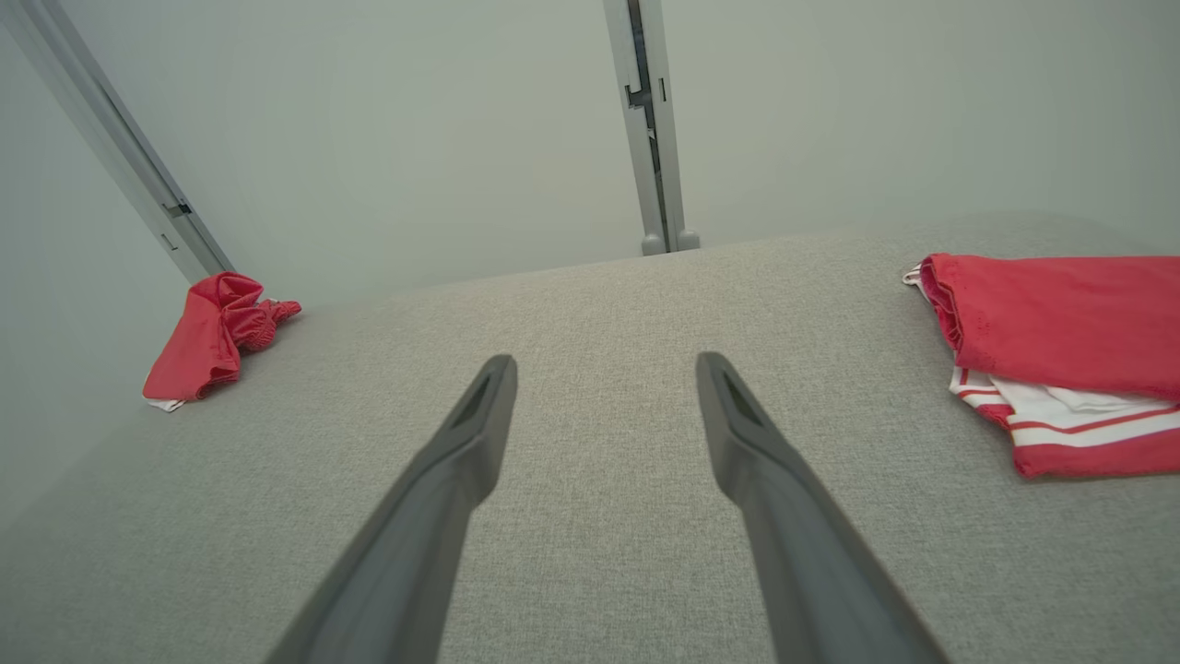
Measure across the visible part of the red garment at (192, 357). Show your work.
Physical span ≈ 17.3 cm
Edges: (154, 400), (259, 284)
Apparent span = √((259 - 154)² + (400 - 284)²) = 156 px
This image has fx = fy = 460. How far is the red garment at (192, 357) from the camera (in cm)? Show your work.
Distance = focal length × physical span / apparent span = 460 × 17.3 / 156 = 51.0 cm
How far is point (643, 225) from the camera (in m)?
0.885
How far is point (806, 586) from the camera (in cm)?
6.1
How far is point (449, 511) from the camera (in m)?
0.069
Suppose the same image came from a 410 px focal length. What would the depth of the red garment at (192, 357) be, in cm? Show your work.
Distance = focal length × physical span / apparent span = 410 × 17.3 / 156 = 45.5 cm
